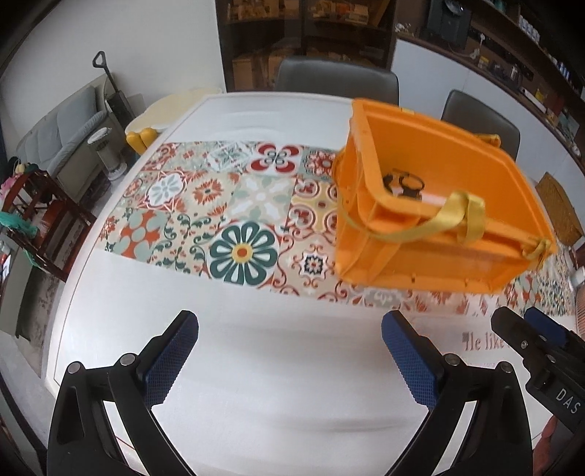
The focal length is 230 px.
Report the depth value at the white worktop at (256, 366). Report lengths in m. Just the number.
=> 0.216
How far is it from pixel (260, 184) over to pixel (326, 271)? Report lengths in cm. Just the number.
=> 17.7
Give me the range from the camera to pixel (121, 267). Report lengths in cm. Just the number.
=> 27.3
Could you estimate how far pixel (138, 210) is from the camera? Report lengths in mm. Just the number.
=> 327
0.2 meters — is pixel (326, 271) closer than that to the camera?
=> No
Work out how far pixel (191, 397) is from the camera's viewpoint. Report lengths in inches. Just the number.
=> 7.6
